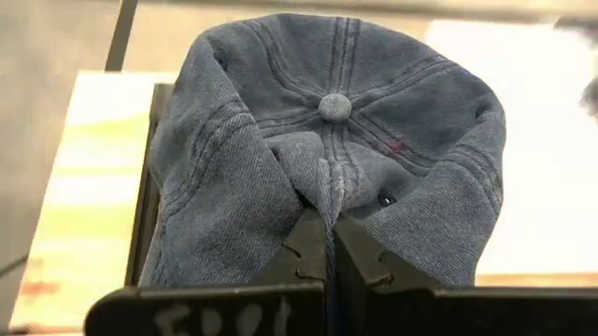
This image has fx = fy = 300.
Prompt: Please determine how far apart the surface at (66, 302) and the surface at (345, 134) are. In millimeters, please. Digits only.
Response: 360

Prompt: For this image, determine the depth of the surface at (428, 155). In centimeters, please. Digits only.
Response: 16.6

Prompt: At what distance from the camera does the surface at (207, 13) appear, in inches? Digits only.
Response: 19.3

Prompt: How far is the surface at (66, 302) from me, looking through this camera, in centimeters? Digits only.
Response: 32.8

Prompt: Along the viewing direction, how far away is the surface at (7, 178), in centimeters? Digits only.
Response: 38.8

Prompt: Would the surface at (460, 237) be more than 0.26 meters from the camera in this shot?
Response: No.

